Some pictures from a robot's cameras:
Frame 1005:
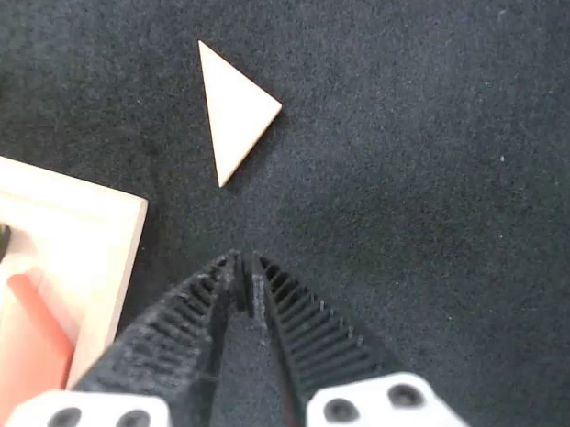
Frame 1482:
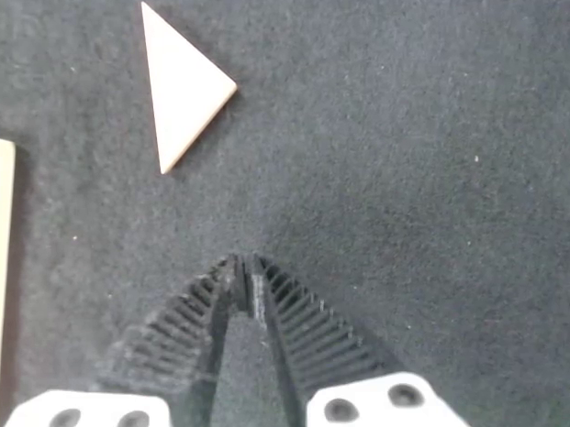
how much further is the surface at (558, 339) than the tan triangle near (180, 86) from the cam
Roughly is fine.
Depth difference is 27 millimetres.
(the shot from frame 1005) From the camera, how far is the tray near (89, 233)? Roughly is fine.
The camera is 149 millimetres from the tray near (89, 233).
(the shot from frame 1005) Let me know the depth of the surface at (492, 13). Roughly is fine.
It's 143 millimetres away.
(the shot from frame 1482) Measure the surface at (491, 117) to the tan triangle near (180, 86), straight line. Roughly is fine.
~97 millimetres
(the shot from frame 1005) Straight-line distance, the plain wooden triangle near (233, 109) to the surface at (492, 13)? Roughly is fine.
Close to 94 millimetres.
